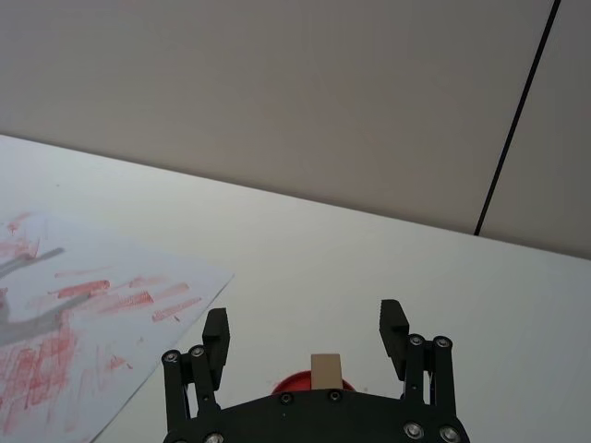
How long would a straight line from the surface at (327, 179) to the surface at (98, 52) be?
34.6 cm.
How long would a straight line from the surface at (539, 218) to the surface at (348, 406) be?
37.8 cm.
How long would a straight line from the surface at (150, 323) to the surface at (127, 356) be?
3.2 cm.
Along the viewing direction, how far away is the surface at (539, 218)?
38.7 cm.
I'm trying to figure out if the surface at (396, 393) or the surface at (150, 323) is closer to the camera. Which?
The surface at (396, 393).
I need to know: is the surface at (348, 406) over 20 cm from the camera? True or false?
False.
